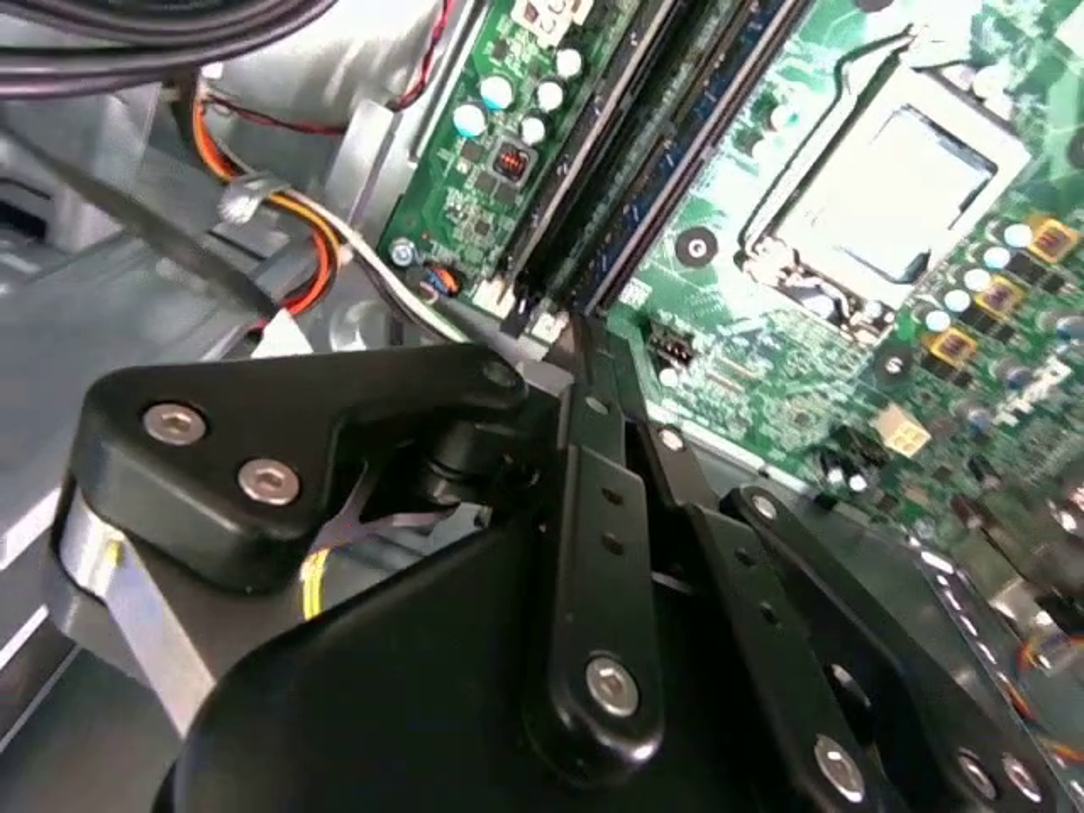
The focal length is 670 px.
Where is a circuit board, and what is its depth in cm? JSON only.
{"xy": [525, 85], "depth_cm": 16.7}
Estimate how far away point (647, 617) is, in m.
0.07
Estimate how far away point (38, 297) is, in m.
0.12
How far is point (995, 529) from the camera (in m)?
0.23
